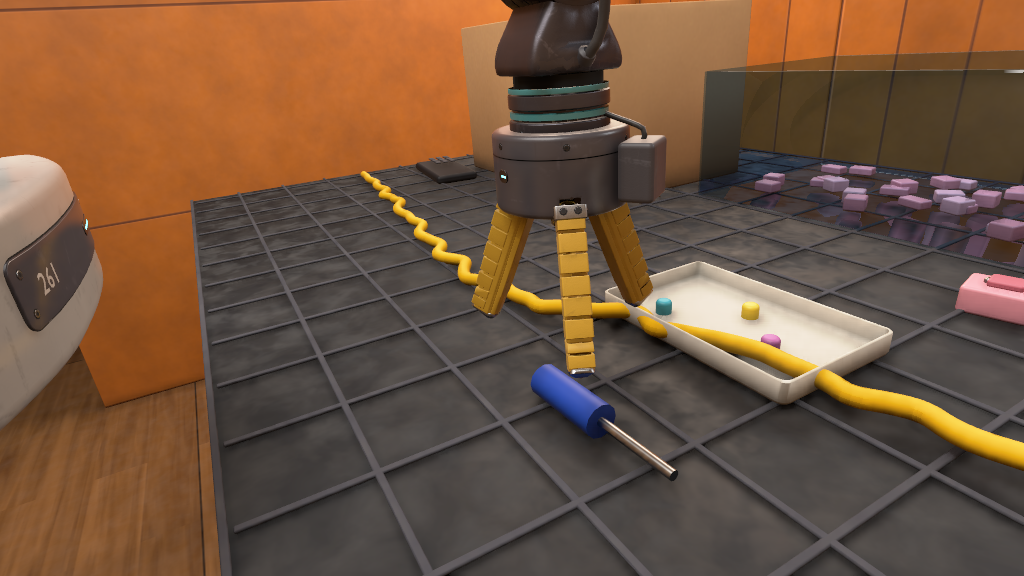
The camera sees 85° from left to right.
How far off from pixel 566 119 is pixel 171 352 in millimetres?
2030

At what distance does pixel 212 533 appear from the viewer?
4.384 ft

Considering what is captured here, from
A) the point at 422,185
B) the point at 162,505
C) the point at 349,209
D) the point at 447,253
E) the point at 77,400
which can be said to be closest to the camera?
the point at 447,253

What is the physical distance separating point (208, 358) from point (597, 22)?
49.0 centimetres

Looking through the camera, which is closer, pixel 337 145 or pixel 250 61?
pixel 250 61

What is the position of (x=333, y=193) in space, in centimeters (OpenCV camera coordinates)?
(-40.0, -21.2, 125.5)

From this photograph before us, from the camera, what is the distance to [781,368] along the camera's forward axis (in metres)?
0.45

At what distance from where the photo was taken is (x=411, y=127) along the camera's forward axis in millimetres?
2089

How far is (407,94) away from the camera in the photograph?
2045mm

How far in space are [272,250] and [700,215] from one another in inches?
26.92

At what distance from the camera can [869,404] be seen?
0.40m

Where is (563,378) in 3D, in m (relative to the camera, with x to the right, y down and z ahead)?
(0.040, 0.071, 0.439)

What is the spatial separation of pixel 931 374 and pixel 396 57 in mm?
1922

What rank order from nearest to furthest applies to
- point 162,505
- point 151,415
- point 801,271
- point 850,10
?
point 801,271
point 162,505
point 850,10
point 151,415

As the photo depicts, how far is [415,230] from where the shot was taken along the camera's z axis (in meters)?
0.89

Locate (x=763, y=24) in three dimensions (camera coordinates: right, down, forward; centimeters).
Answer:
(85.5, -89.5, 190.2)

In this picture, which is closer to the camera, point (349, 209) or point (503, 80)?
point (349, 209)

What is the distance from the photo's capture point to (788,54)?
6.074 feet

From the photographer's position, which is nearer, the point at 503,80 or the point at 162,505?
the point at 503,80

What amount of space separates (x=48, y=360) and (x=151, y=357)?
195.6 cm

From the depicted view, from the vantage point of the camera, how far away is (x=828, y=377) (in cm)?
42.1

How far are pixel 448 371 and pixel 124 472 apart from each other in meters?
1.54

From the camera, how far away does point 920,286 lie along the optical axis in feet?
1.98
